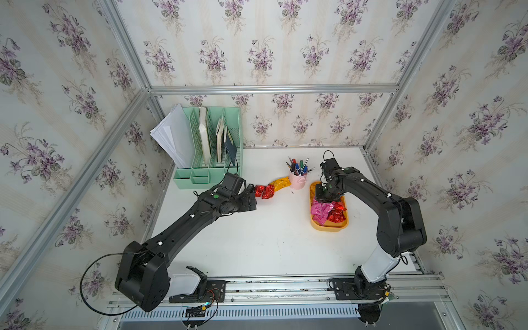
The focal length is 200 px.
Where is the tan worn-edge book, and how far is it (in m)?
(219, 133), 1.001 m
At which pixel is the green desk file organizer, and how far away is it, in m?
(216, 135), 0.999 m
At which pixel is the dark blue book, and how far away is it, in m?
(230, 144), 1.127 m
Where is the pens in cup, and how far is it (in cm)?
(300, 169), 101.4 cm
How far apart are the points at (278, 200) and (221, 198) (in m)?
0.490
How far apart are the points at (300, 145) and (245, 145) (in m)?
0.346
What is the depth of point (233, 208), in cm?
68.5
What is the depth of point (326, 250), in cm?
84.7
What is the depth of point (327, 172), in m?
0.776
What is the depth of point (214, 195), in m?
0.589
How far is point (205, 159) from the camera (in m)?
1.085
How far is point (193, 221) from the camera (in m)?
0.505
